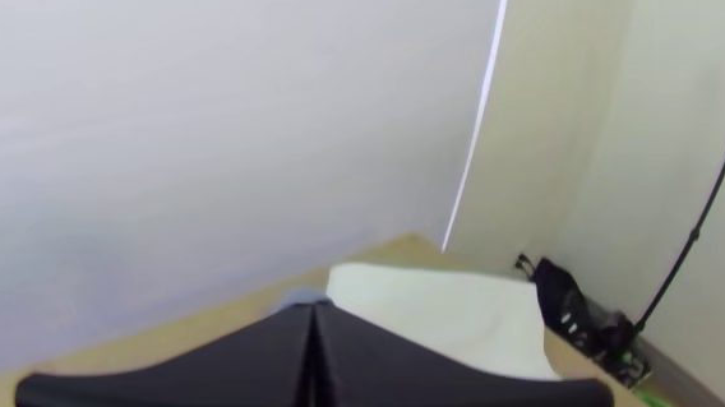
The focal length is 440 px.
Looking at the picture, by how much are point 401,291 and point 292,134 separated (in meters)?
0.276

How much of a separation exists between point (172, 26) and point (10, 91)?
0.203 meters

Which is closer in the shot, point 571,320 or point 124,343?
point 124,343

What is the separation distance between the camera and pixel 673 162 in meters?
1.382

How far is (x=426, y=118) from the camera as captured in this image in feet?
2.732

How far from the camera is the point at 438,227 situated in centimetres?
106.2

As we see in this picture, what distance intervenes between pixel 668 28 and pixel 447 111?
3.826ft

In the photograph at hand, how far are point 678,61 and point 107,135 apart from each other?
176.4cm

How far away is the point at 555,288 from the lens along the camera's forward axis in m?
1.816

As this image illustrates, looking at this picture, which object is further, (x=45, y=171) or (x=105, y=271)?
(x=105, y=271)

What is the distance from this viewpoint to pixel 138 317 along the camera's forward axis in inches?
23.68

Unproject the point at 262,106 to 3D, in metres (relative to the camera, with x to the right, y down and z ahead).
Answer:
(-0.135, -0.133, 0.581)

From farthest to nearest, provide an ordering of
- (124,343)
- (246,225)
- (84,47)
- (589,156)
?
(589,156), (246,225), (124,343), (84,47)

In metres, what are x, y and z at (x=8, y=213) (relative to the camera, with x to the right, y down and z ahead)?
(-0.419, 0.014, 0.400)

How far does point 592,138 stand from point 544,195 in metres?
0.381

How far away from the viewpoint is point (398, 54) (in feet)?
2.302

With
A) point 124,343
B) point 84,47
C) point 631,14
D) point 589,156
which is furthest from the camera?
point 589,156

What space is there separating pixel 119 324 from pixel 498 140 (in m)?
0.927

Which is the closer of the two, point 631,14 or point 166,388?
point 166,388

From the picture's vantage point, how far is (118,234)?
519mm

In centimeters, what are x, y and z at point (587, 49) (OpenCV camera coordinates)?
(71.9, -47.4, 119.4)

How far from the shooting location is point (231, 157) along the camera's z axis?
587 millimetres

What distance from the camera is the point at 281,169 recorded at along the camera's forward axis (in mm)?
657
